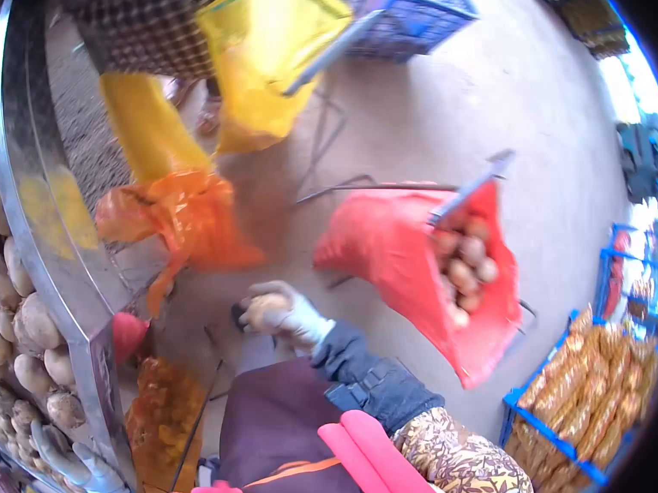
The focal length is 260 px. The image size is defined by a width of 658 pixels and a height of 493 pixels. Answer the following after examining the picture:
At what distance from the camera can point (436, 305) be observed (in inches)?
14.44

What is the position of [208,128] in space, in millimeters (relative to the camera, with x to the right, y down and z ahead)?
(-426, -435, 815)

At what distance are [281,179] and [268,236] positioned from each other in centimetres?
21.9

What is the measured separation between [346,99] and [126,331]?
1.244 meters

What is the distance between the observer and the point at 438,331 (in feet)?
1.262

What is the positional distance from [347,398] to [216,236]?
478 mm

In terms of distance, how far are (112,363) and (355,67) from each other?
3.666 feet

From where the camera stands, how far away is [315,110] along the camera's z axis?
0.862m

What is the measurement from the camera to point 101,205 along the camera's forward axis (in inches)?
17.70

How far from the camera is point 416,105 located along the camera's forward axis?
1.048 m

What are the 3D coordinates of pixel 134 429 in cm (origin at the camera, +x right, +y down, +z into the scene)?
(-53.9, 55.9, 46.7)

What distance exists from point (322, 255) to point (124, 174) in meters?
0.835

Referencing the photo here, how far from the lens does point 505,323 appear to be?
0.433 m

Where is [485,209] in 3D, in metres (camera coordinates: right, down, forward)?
(0.330, -0.074, 0.476)

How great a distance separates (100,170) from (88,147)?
0.442ft

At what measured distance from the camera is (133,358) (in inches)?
35.26

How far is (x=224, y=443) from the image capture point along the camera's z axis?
45.0 centimetres

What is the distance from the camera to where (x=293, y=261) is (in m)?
0.996
